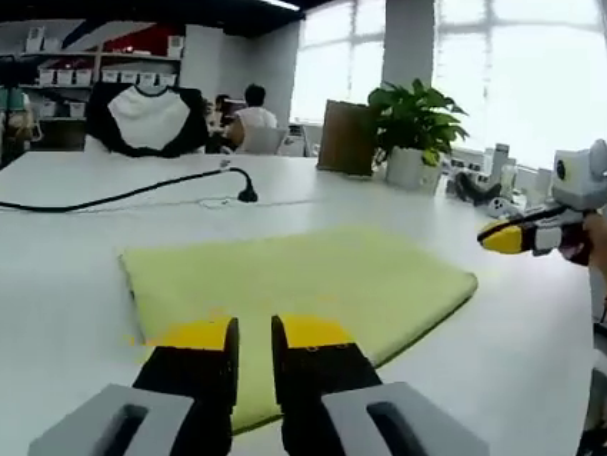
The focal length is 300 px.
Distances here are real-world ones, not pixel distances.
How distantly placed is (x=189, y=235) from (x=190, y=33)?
534.5 cm

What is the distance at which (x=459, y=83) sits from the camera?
2234mm

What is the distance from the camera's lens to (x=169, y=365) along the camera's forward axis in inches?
2.85

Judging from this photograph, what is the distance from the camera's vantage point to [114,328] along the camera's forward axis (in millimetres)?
180

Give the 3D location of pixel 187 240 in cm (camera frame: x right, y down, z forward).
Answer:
(-14.0, 1.8, 34.8)

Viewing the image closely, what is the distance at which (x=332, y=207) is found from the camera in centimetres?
60.5

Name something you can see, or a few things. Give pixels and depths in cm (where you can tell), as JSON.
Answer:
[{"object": "black cable", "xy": [106, 200]}, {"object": "potted plant", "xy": [414, 122], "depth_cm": 91.5}, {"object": "pale yellow-green garment", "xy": [313, 280], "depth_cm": 31.0}]

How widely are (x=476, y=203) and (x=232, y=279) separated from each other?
87.8cm

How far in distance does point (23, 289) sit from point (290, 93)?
4.623 meters

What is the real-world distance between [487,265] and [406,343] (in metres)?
0.281

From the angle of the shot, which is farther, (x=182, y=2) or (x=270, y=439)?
(x=182, y=2)

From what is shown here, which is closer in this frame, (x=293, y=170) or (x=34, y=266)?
(x=34, y=266)

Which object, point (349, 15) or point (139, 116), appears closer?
point (139, 116)

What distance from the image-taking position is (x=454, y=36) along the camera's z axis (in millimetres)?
2122

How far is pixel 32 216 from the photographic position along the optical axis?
0.942ft

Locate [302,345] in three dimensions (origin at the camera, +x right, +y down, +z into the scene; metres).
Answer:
(0.000, 0.037, 0.090)

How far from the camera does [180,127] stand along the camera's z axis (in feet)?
3.310

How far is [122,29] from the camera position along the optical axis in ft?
11.691
